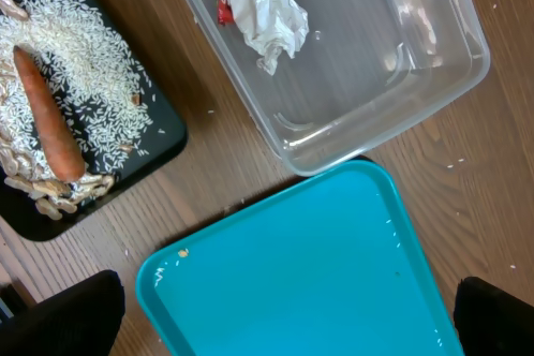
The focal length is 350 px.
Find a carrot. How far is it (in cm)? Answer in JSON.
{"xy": [59, 145], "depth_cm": 31.1}
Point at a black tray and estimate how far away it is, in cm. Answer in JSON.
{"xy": [12, 203], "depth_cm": 33.2}
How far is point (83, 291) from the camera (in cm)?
7.8
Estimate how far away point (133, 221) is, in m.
0.363
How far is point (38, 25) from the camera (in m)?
0.311
